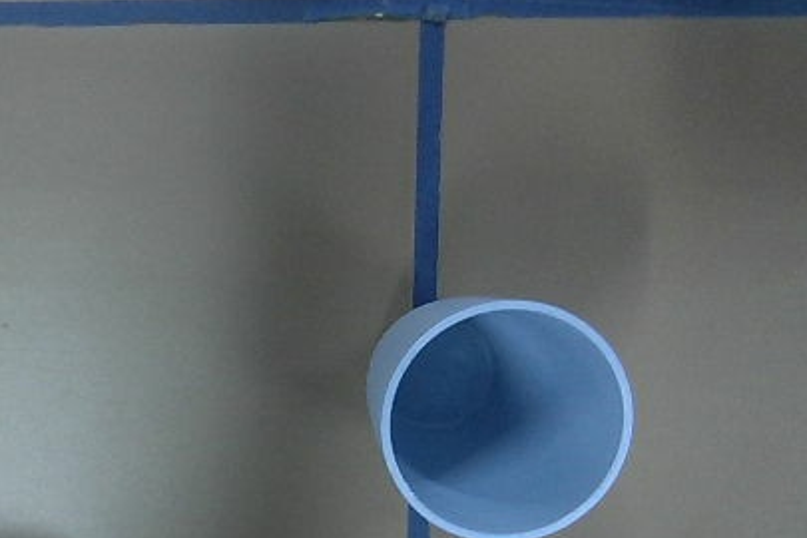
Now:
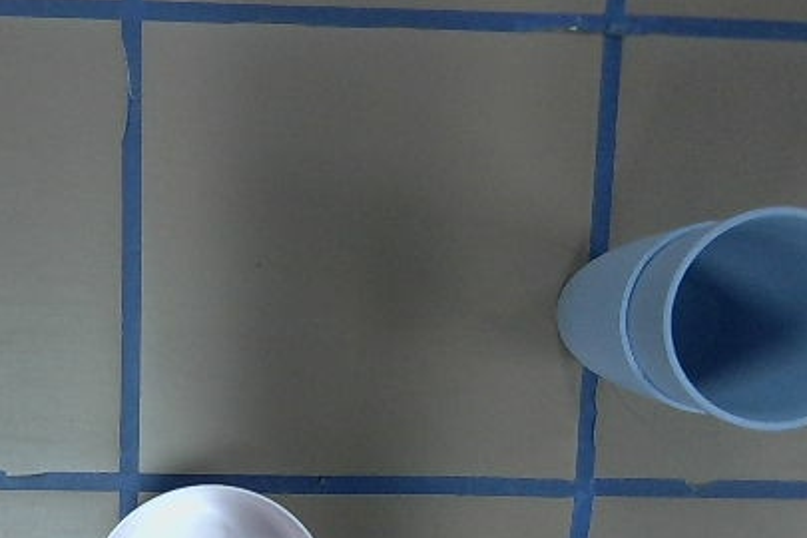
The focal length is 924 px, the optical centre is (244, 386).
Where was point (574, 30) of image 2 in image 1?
[381, 17]
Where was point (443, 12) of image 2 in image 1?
[211, 1]
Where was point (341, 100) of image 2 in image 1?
[90, 120]
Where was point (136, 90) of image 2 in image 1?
out of view
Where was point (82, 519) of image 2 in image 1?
out of view
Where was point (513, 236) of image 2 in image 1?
[315, 279]
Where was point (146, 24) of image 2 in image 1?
out of view
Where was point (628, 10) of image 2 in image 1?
out of view
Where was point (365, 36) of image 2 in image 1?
[114, 37]
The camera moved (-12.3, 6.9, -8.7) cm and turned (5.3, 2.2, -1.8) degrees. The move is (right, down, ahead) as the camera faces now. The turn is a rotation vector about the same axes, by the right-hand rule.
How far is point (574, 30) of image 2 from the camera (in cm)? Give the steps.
Match in image 1: (381, 17)
Lens distortion: small
Corrected for the turn = (381, 17) rotated by (-5.3, -2.2, 1.8) degrees = (351, 118)
Shift in x = 351 - 574 = -223 px
Pixels from centre = 351 - 244 = 107 px
Depth = (focal length * move right - pixels from centre * move ahead) / shift = (924 * (-12.3) - 107 * (-8.7)) / (-223) = (-11365.2 - (-930.9)) / (-223) = -10434.3 / (-223) = 46.8 cm
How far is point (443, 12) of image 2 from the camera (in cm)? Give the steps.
Match in image 1: (211, 1)
Lens distortion: small
Corrected for the turn = (211, 1) rotated by (-5.3, -2.2, 1.8) degrees = (188, 96)
Shift in x = 188 - 443 = -255 px
Pixels from centre = 188 - 244 = -56 px
Depth = (focal length * move right - pixels from centre * move ahead) / shift = (924 * (-12.3) - (-56) * (-8.7)) / (-255) = (-11365.2 - 487.2) / (-255) = -11852.4 / (-255) = 46.5 cm
